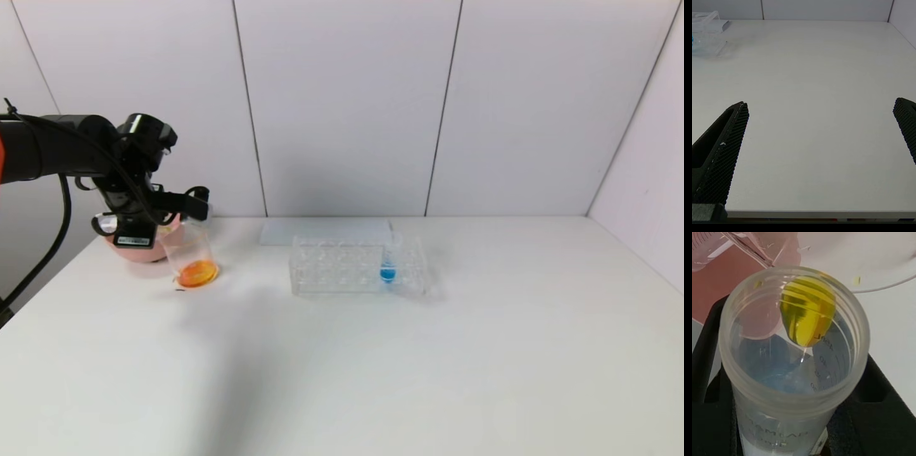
Input: Tell me which of the spot at <862, 410> and the spot at <910, 319> is more distant from the lens.
A. the spot at <910, 319>
B. the spot at <862, 410>
Output: A
Input: How far away from the viewer does the spot at <871, 321> sit?
A. 28.6cm
B. 14.4cm
Output: A
Input: is the spot at <741, 263> further away than 10cm from cam
A. Yes
B. No
Output: A
Input: From where the camera sits, does the spot at <766, 392> lie nearer than the spot at <902, 361>?
A. Yes
B. No
Output: A
Input: What depth does the camera see the spot at <855, 455> at?
A. 7.6cm
B. 21.0cm
C. 4.6cm
D. 12.6cm
Output: A
Input: I'd like to know the distance between the spot at <741, 263> and the spot at <855, 455>.
A. 21.5cm
B. 14.1cm
Output: A
